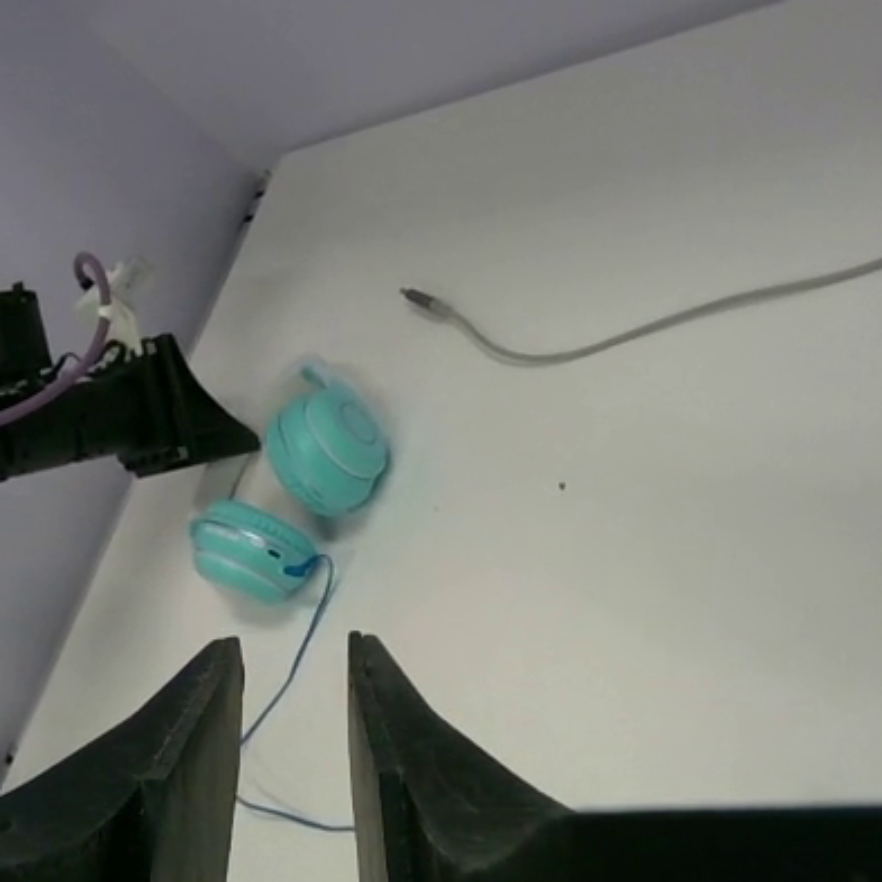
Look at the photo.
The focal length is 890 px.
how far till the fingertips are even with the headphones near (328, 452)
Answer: 0.334 metres
